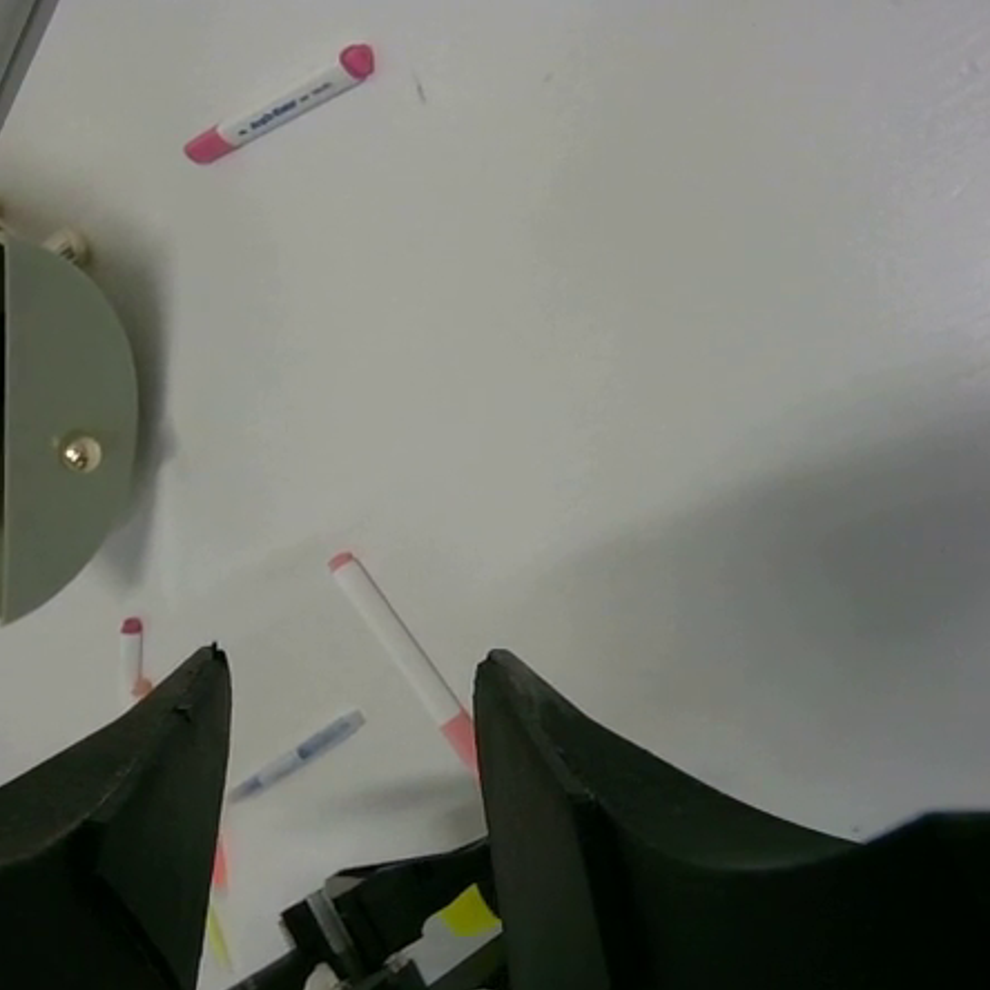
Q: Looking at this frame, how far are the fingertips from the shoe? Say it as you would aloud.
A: can't see any shoe
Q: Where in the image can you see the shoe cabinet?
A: no shoe cabinet in this image
Q: Give the pixel coordinates of the bluish pen.
A: (297,756)
